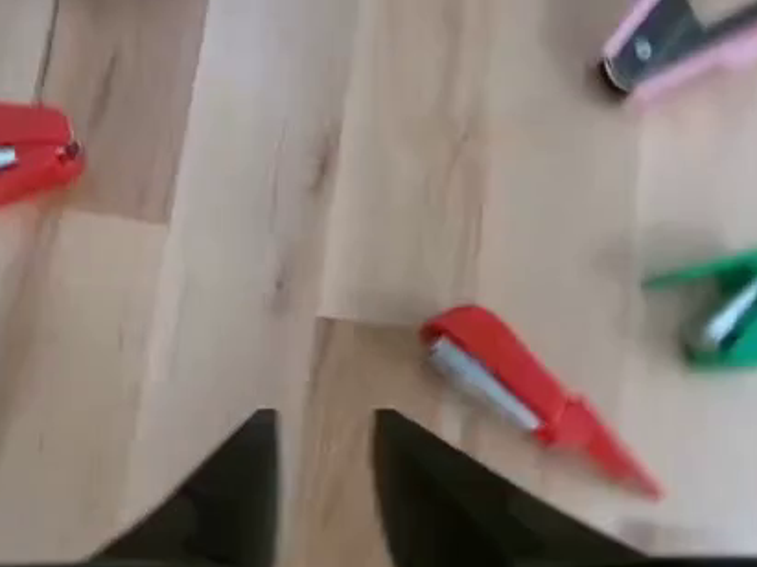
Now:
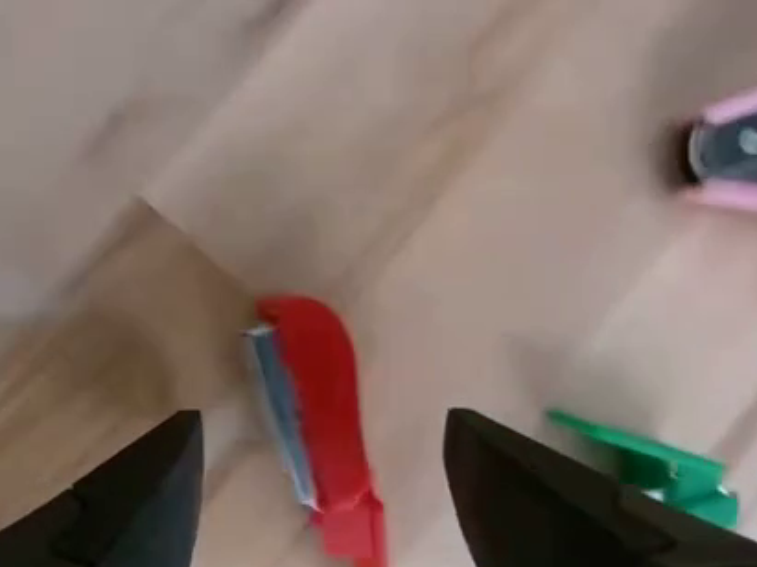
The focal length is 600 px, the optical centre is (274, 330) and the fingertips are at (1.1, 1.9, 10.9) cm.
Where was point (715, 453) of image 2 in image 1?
out of view
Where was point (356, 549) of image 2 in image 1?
[587, 433]
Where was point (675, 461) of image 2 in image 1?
[747, 257]
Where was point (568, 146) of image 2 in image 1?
[533, 122]
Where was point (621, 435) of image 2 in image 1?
[700, 264]
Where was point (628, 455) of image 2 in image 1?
[719, 274]
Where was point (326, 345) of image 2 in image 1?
[484, 323]
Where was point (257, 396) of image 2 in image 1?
[461, 384]
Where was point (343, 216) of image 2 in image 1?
[434, 251]
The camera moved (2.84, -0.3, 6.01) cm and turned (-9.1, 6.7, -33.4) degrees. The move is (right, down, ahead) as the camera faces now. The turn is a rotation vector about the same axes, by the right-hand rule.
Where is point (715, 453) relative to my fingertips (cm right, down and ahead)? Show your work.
In image 1: out of view, so can't triangulate
Estimated depth ≈ 15.3 cm
Right of the camera ≈ 11.4 cm
Down from the camera ≈ 3.2 cm
From the fingertips = (right, down, depth) - fingertips = (11.4, 3.2, 15.3) - (1.1, 1.9, 10.9) = (10.3, 1.3, 4.4) cm
Would the fingertips close on that exact spot? no
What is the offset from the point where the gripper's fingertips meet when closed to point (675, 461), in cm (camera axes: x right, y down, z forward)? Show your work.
In image 1: (747, 257)
Lens distortion: small
With the camera's turn undone = (747, 257) rotated by (9.1, -6.7, 33.4) degrees = (636, 408)
Shift in y = 408 - 461 = -53 px
Pixels from centre = 408 - 330 = 78 px
Depth = (focal length × move down - pixels from centre × move ahead) / shift = (600 × (-0.3) - 78 × 6.01) / (-53) = (-180 - 468.78) / (-53) = -648.78 / (-53) = 12.2 cm
Right of the camera ≈ 8.3 cm
Down from the camera ≈ 2.7 cm
From the fingertips = (right, down, depth) - fingertips = (8.3, 2.7, 12.2) - (1.1, 1.9, 10.9) = (7.2, 0.8, 1.3) cm
Would the fingertips close on that exact spot? no
